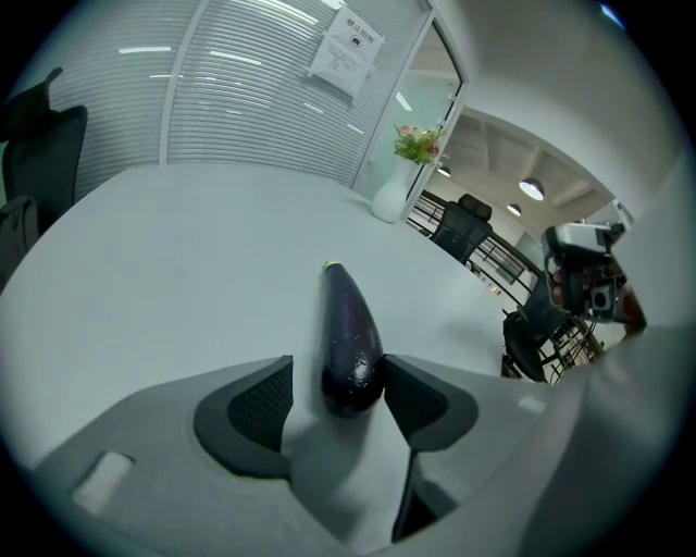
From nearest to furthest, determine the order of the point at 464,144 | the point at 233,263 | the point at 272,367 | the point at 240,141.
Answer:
the point at 272,367
the point at 233,263
the point at 240,141
the point at 464,144

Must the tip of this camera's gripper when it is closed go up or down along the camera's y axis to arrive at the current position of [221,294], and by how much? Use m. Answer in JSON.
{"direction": "up", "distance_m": 0.037}

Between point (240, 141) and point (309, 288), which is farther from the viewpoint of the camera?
point (240, 141)

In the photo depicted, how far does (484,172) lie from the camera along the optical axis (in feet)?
10.782

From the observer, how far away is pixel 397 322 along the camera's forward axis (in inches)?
7.31

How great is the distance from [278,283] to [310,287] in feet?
0.115

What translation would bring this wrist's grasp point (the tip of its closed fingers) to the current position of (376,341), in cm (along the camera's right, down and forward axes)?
(1.4, -0.8, 0.2)

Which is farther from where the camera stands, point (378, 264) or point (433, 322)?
point (378, 264)

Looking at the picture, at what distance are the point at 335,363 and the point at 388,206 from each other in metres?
0.498

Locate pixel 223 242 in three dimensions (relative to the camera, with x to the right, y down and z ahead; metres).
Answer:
(-0.162, -0.046, 0.185)

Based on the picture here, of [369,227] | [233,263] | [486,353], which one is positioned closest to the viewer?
[233,263]

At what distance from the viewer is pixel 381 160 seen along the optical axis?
3.693ft

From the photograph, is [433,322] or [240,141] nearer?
[433,322]

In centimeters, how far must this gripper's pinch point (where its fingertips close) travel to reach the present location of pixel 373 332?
1.8

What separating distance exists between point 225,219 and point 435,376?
0.324 metres

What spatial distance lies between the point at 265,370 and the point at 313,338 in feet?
0.189

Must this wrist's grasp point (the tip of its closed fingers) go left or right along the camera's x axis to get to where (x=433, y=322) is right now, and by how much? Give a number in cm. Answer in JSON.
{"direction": "right", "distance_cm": 11.3}

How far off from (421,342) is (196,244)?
30.0 cm

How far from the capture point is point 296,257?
0.708 feet

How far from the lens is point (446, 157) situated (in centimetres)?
370.0

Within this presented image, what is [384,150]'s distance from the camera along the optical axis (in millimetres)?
1076

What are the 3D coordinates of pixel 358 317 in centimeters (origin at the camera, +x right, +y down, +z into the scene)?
(0.9, 3.0, 11.9)

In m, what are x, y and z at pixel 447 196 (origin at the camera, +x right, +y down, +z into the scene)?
(3.061, -2.447, 4.231)

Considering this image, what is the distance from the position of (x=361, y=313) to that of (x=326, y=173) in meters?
1.048

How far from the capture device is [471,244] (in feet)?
4.484

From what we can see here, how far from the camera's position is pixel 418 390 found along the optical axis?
0.228 ft

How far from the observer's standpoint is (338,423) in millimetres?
89
